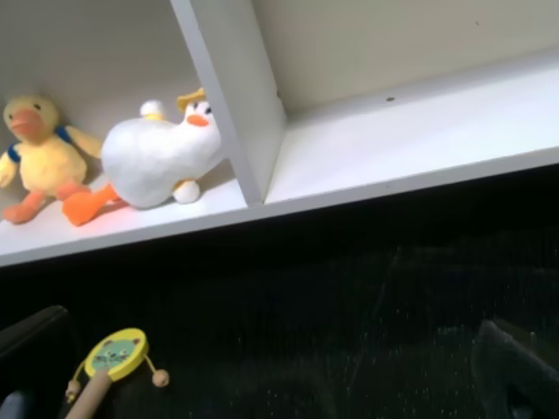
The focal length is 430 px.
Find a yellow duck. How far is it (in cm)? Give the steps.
Pixel: (43, 154)
Opposite edges: (37, 212), (57, 107)
Apparent span = sqrt((57 - 37)**2 + (212 - 107)**2) = 107 px
Physical span ~ 11.4 cm
Depth = focal length * physical span / apparent span = 430 * 11.4 / 107 = 45.8 cm
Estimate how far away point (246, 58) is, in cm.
36.3
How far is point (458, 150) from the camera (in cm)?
30.9
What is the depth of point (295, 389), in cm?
27.6
